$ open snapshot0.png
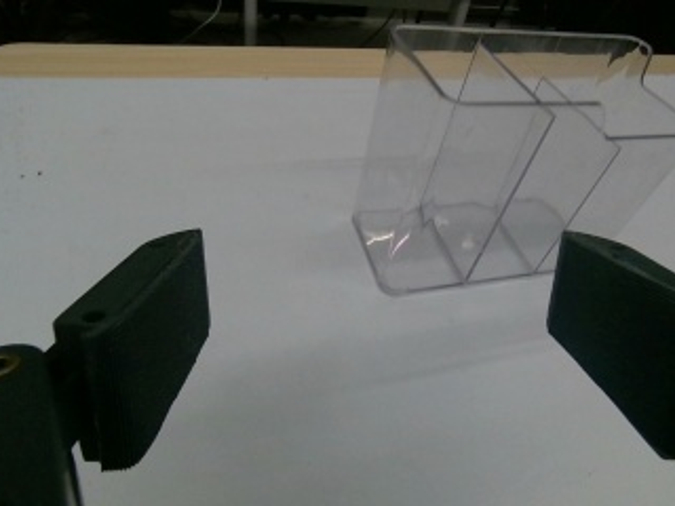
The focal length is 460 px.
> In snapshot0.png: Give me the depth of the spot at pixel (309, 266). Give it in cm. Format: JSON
{"value_cm": 22.5}
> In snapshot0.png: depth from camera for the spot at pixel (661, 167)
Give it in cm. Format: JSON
{"value_cm": 20.2}
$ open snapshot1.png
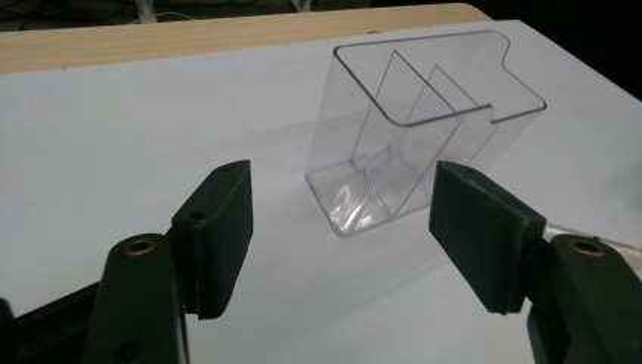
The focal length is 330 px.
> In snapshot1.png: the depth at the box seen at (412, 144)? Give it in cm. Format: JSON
{"value_cm": 15.2}
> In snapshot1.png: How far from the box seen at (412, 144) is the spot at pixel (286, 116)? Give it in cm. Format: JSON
{"value_cm": 14.9}
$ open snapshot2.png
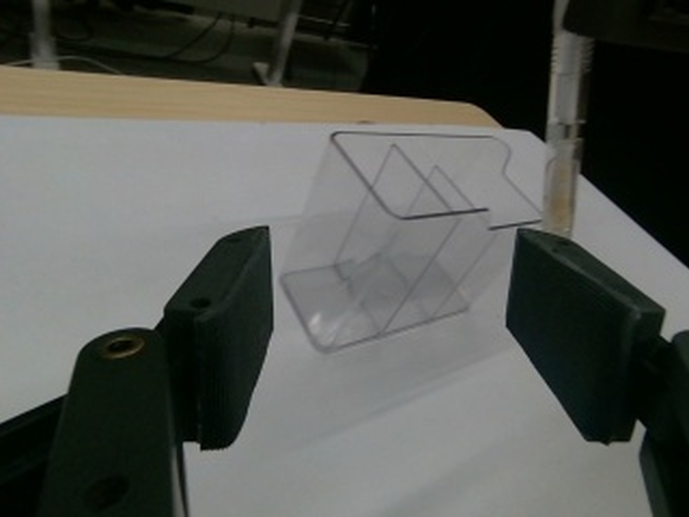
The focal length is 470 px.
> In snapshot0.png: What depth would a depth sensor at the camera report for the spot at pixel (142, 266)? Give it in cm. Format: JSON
{"value_cm": 8.4}
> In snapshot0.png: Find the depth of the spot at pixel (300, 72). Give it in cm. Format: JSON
{"value_cm": 39.9}
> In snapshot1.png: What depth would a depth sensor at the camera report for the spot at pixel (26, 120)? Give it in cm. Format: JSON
{"value_cm": 22.8}
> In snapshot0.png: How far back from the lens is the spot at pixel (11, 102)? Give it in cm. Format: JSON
{"value_cm": 28.4}
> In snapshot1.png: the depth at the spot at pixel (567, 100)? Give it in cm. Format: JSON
{"value_cm": 38.3}
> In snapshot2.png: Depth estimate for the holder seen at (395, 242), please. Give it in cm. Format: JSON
{"value_cm": 20.1}
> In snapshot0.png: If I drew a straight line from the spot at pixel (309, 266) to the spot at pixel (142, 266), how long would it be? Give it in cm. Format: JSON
{"value_cm": 14.3}
